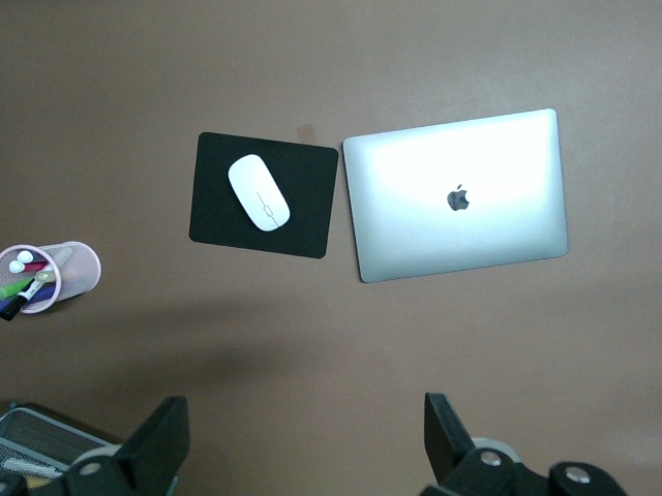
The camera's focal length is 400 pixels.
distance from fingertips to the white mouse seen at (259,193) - 0.434 metres
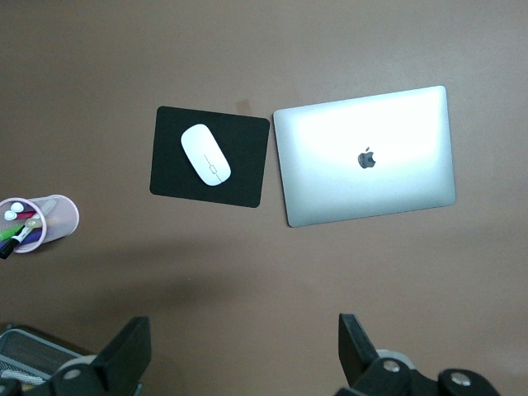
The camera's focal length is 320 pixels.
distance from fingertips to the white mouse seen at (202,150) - 0.431 metres
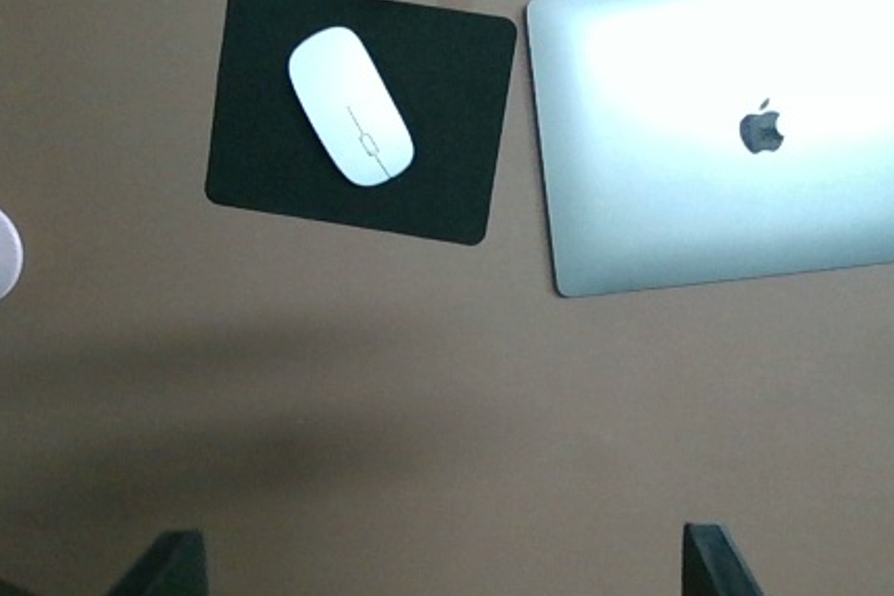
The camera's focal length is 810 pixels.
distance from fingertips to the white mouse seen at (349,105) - 0.424 metres
